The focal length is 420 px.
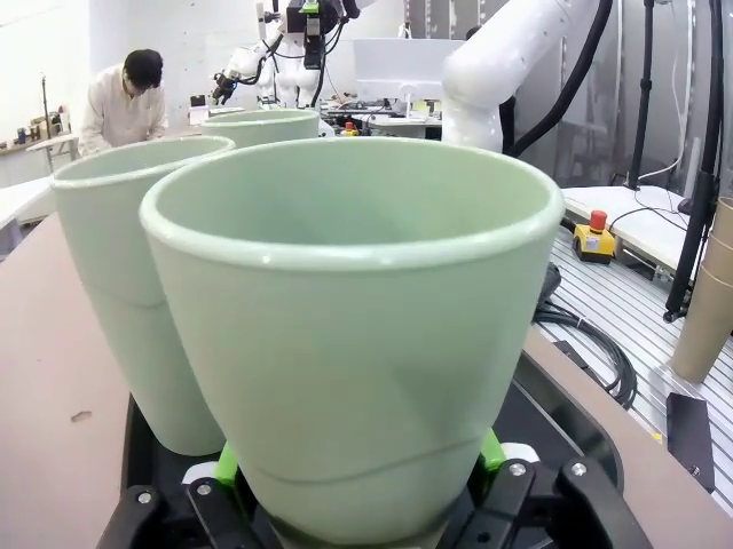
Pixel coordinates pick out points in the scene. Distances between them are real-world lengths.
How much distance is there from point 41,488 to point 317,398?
23.4 cm

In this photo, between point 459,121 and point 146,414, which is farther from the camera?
point 459,121

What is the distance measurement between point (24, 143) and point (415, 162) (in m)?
4.533

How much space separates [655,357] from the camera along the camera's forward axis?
49.5 centimetres

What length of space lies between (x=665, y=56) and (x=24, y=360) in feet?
9.603

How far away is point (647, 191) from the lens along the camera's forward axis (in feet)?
3.432

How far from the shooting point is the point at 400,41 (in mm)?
1900

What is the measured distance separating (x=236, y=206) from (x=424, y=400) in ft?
0.223

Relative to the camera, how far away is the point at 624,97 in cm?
227.5

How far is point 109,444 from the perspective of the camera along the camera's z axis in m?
0.209

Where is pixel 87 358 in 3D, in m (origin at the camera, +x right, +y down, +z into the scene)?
(-0.220, 0.062, 0.280)

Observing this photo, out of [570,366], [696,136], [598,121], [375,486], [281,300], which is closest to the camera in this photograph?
[281,300]

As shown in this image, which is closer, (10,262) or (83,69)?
(10,262)

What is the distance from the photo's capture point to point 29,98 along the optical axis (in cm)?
294.5

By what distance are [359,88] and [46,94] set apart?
339.3cm

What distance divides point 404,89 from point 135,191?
217.7 cm

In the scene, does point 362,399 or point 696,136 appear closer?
point 362,399

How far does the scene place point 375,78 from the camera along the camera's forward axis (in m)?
2.039

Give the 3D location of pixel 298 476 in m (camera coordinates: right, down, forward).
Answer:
(-0.012, 0.038, 0.075)

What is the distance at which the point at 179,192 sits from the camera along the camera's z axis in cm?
8.2

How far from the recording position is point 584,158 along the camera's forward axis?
9.219 feet

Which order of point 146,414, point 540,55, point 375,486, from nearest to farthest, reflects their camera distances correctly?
point 375,486 < point 146,414 < point 540,55

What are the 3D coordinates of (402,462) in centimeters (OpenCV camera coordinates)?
(0.8, 3.4, 7.3)
